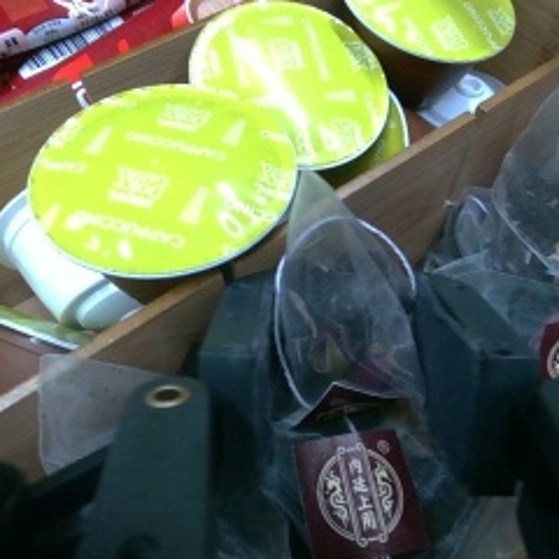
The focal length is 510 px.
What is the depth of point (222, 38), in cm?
13.1
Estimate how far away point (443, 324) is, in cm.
7.7
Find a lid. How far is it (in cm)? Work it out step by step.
Pixel: (164, 168)
Endpoints: (33, 213), (290, 149)
Size in pixels = √((290 − 33)² + (213 − 149)²) = 265 px
True size ≈ 5.2 cm
Distance from the camera = focal length × true size / size in pixels = 510 × 5.2 / 265 = 10.0 cm
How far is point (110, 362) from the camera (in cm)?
9.1
